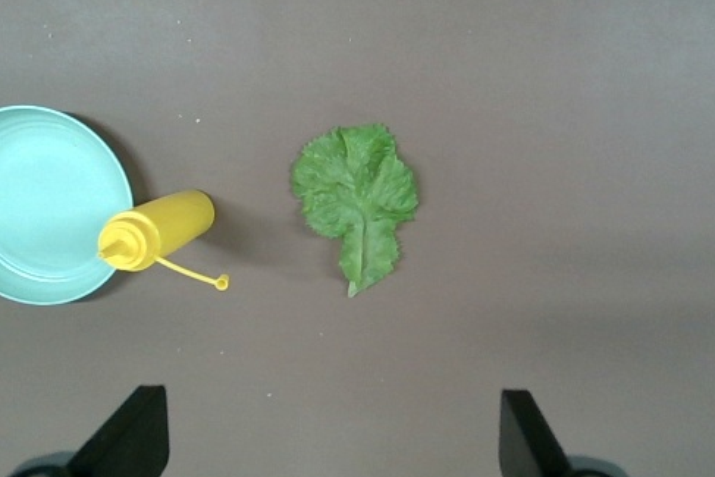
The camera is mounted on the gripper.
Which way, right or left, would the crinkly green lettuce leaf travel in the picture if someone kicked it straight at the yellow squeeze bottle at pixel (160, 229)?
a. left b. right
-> a
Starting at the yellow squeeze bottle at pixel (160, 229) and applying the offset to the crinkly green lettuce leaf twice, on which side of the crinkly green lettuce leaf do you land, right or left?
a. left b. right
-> b
